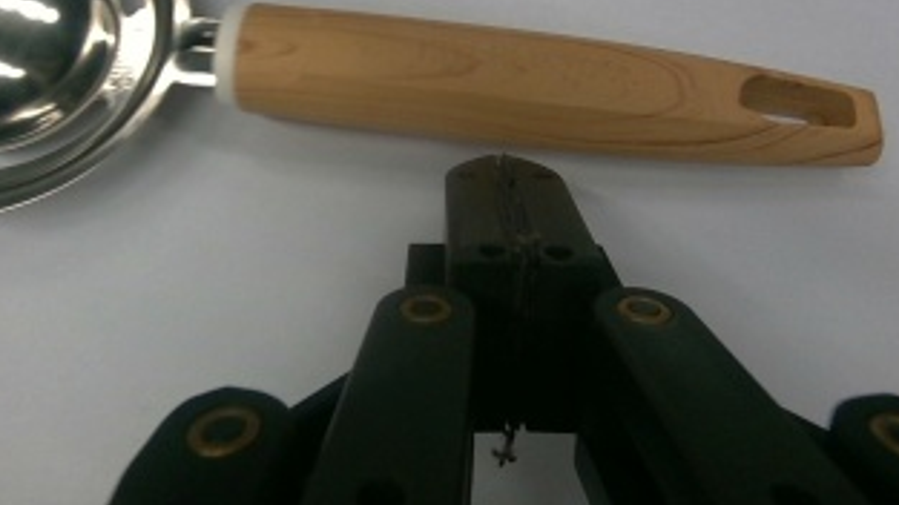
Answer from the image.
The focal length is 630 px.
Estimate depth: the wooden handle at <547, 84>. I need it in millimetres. That's 118 millimetres.
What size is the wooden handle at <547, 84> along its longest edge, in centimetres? It's 14 centimetres long.
